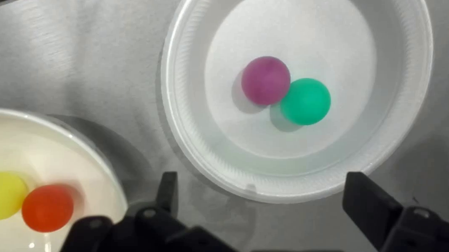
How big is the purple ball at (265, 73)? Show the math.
Actual size ≈ 3.8 cm
Edge pixels: (265, 56), (265, 104)
Size in the image = 104 - 56 = 48 px
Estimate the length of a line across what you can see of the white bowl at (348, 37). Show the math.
Actual size ≈ 22.8 cm
Edge pixels: (162, 96), (424, 96)
Size in the image = 424 - 162 = 262 px
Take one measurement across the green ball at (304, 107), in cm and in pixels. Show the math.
Actual size ≈ 3.9 cm
Edge pixels: (295, 123), (319, 81)
Size in the image = √((319 - 295)² + (123 - 81)²) = 48 px
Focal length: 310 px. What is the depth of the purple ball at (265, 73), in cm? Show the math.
Depth = focal length · actual size / size in the image = 310 · 3.8 / 48 = 24.5 cm
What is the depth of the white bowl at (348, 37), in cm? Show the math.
Depth = focal length · actual size / size in the image = 310 · 22.8 / 262 = 27.0 cm
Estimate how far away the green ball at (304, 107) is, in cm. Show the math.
Depth = focal length · actual size / size in the image = 310 · 3.9 / 48 = 25.2 cm
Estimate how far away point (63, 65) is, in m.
0.258
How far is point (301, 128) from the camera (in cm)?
29.2
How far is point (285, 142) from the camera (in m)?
0.294
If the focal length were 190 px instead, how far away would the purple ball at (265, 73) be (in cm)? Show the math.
Depth = focal length · actual size / size in the image = 190 · 3.8 / 48 = 15.0 cm
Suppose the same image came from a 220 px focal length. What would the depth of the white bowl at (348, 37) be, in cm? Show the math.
Depth = focal length · actual size / size in the image = 220 · 22.8 / 262 = 19.1 cm
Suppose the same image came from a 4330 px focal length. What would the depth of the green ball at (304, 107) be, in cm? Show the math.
Depth = focal length · actual size / size in the image = 4330 · 3.9 / 48 = 351.8 cm
